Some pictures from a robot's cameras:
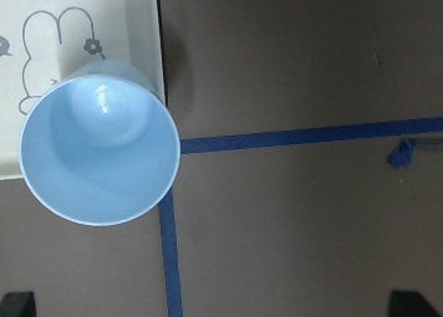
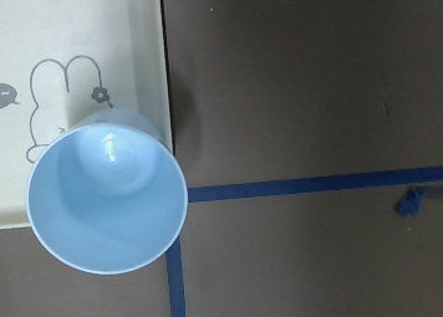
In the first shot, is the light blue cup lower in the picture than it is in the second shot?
no

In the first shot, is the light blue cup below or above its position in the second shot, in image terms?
above

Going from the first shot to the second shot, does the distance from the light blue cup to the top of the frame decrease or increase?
increase

